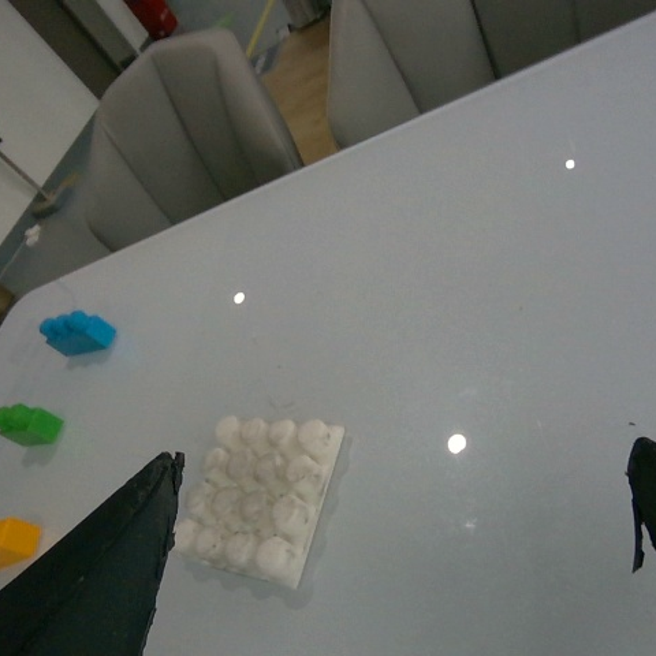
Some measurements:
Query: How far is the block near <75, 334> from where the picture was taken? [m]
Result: About 0.718 m from the camera.
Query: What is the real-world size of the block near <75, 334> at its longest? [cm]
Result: I'd put the block near <75, 334> at 9.1 cm.
